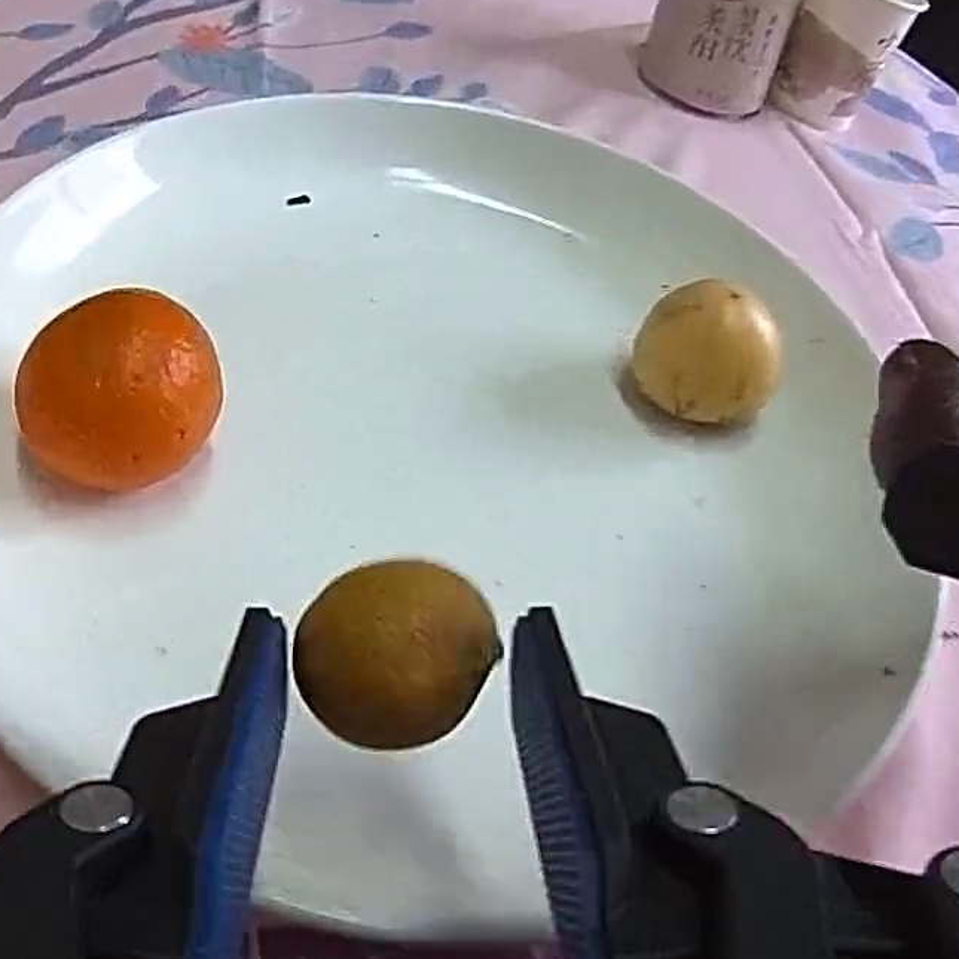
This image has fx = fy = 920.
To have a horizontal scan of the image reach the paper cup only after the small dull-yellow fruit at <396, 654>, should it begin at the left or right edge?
Left

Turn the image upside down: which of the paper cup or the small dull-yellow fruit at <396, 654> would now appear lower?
The paper cup

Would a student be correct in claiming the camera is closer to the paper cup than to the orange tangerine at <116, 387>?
No

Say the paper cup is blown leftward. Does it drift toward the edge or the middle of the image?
The middle

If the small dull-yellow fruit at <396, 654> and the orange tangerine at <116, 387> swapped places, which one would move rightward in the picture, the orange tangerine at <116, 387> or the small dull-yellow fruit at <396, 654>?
The orange tangerine

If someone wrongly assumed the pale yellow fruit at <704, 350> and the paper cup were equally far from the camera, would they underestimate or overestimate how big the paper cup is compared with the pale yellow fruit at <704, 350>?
Underestimate

